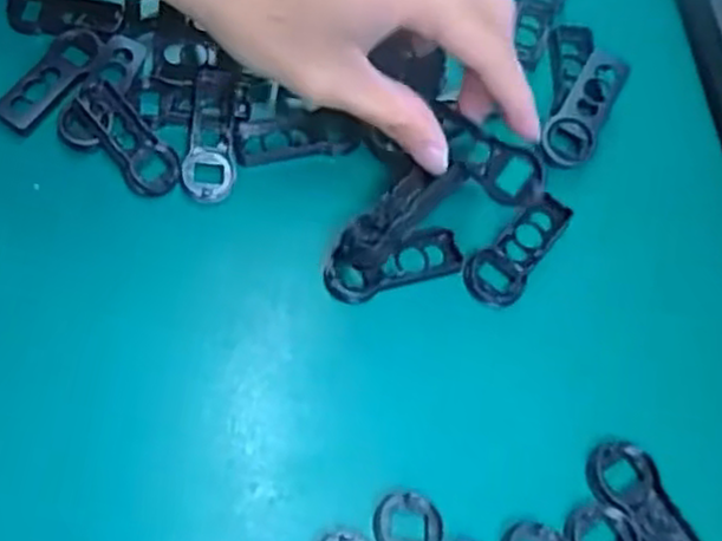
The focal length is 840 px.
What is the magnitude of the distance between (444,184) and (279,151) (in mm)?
73

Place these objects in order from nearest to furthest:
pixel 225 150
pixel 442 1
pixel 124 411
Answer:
pixel 442 1 → pixel 124 411 → pixel 225 150

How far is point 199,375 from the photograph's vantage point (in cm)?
32.3

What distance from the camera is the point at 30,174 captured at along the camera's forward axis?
1.088 feet

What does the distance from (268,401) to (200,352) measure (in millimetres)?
32

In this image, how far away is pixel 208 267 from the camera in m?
0.337

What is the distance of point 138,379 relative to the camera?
0.317 meters

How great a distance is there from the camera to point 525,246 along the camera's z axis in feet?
1.189

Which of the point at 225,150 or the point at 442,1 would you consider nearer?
the point at 442,1

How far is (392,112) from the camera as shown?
308 millimetres

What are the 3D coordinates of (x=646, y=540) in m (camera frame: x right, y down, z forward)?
(0.094, 0.090, 0.330)

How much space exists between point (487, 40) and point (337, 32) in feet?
0.165

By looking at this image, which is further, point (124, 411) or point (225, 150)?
point (225, 150)

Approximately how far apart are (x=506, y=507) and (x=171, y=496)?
0.389 ft

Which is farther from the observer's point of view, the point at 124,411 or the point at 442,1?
the point at 124,411

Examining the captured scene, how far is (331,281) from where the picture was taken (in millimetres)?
336

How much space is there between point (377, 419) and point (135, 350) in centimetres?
9.5

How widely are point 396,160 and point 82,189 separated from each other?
135 millimetres

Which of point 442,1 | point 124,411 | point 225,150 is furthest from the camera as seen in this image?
point 225,150

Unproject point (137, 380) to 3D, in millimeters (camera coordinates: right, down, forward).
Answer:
(-85, 41, 317)

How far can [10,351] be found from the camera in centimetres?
30.8

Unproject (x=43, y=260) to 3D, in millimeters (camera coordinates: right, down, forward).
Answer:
(-127, -3, 322)

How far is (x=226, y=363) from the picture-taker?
32.7 centimetres
